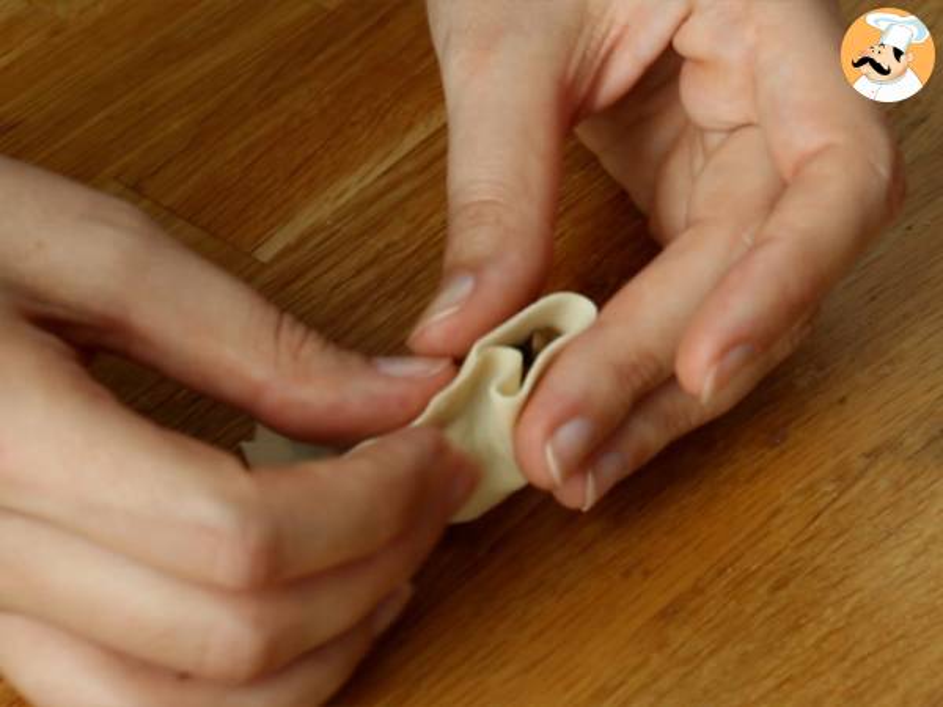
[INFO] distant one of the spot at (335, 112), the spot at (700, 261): the spot at (335, 112)
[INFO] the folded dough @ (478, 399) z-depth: 43.1 centimeters
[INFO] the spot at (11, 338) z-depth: 39.8 centimeters
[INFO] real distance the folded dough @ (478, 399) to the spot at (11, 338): 9.3 centimeters
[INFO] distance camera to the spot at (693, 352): 41.4 centimeters
